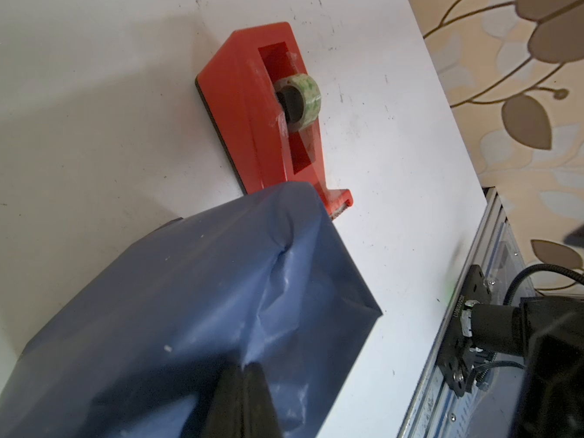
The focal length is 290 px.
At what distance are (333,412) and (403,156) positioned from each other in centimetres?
32.3

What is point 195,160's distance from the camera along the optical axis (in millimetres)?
227

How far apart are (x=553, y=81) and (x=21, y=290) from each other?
0.755 metres

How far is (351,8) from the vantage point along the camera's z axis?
0.408 meters

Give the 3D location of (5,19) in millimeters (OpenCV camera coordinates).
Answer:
(-176, -116, 149)

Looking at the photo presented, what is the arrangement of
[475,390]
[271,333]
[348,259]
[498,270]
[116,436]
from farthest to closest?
[498,270] → [475,390] → [348,259] → [271,333] → [116,436]

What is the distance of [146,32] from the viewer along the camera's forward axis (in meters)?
0.209

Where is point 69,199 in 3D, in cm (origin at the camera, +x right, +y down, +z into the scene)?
(-14.2, -1.2, 16.3)

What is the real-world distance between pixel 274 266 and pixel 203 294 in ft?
0.082

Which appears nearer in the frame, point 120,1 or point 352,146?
point 120,1

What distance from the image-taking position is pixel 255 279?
9.0 cm

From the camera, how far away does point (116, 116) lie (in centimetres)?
18.8

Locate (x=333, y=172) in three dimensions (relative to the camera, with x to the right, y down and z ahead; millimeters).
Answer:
(44, -50, 343)

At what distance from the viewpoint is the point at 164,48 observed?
0.716 ft

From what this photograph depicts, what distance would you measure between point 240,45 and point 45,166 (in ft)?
0.480

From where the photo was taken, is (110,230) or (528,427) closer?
(528,427)

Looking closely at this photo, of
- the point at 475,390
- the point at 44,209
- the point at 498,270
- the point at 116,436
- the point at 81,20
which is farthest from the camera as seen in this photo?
the point at 498,270

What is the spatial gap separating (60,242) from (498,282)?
2.310 ft

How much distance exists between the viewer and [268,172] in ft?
0.747

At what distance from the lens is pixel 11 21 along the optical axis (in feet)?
0.493

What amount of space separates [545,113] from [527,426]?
63.9cm

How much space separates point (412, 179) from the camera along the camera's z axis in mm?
459

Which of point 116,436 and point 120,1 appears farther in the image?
point 120,1
